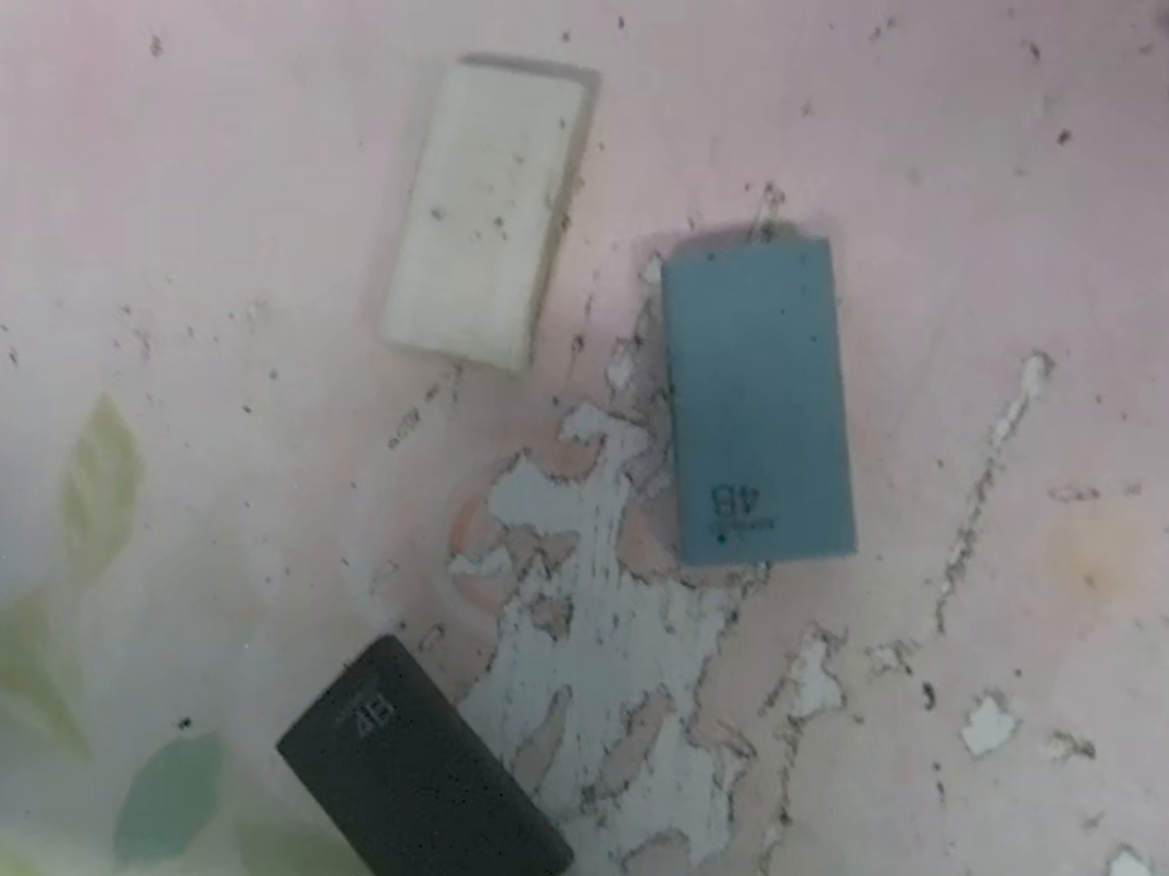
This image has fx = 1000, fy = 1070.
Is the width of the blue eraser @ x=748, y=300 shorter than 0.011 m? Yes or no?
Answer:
no
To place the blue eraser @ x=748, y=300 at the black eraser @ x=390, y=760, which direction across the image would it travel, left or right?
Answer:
left
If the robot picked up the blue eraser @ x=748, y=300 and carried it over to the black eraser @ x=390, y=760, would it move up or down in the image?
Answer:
down
